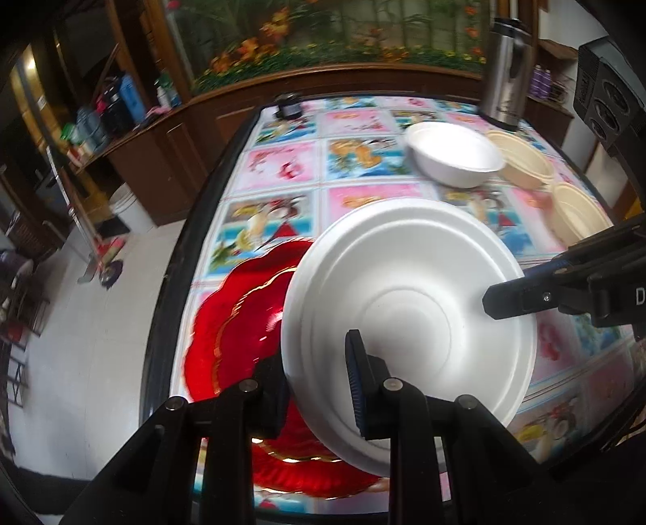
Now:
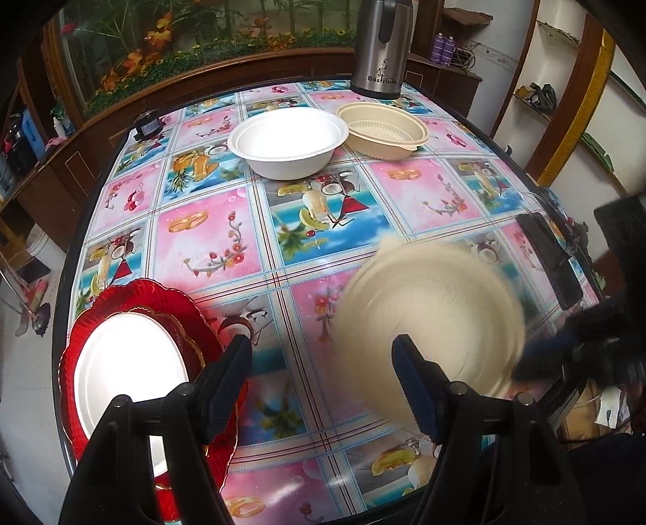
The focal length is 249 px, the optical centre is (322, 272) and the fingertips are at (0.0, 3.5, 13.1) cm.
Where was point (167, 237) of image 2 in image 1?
[341, 210]
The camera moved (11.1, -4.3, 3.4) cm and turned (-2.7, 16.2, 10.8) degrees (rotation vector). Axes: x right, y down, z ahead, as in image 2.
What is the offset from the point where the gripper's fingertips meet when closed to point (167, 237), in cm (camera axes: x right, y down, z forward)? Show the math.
Match in image 1: (341, 210)
Lens distortion: too large to triangulate
Depth by eye ≈ 25.2 cm
Right of the camera ≈ -18.4 cm
Down from the camera ≈ -4.1 cm
Offset = (right, down, depth) − fingertips = (-18.4, -4.1, 25.2) − (0.0, 3.5, 13.1) = (-18.4, -7.6, 12.1) cm
Would the fingertips close on that exact spot? no
